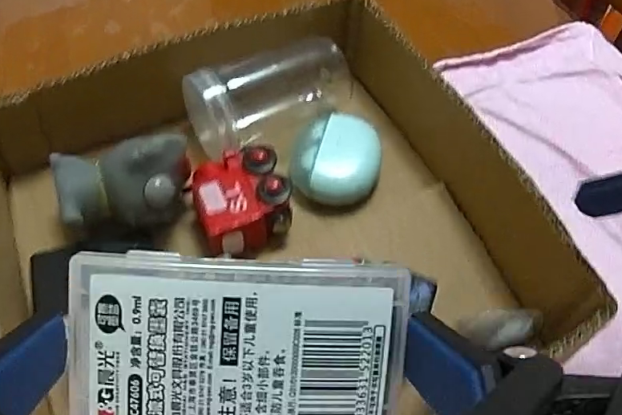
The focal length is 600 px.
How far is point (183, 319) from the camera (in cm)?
13.9
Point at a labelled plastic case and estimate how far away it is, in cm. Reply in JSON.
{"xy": [240, 361], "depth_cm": 13.7}
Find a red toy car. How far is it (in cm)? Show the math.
Position in the image: (240, 198)
Endpoints: (227, 152), (260, 250)
Apparent size = sqrt((260 - 227)^2 + (250 - 152)^2) = 103 px
Physical size ≈ 5.5 cm
Distance = focal length * physical size / apparent size = 600 * 5.5 / 103 = 32.0 cm
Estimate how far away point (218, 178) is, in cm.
30.9
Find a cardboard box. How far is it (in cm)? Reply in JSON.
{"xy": [454, 209], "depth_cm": 31.7}
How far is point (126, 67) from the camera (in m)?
0.332
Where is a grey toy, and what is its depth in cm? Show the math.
Position in the image: (133, 187)
Endpoints: (58, 198), (187, 175)
Apparent size = sqrt((187 - 58)^2 + (198 - 175)^2) = 131 px
Physical size ≈ 6.7 cm
Distance = focal length * physical size / apparent size = 600 * 6.7 / 131 = 30.7 cm
